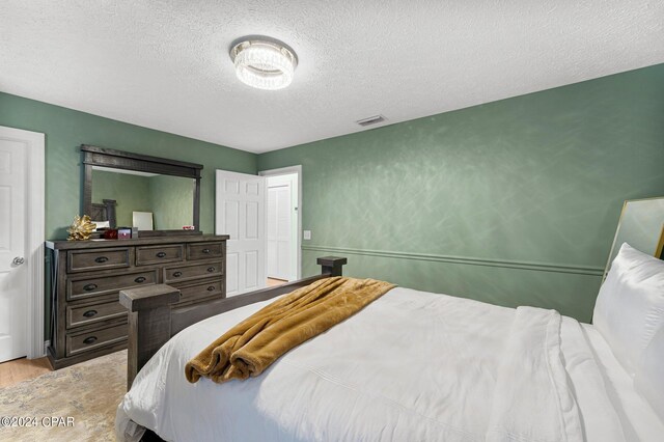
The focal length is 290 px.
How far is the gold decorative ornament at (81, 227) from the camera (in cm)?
277.9
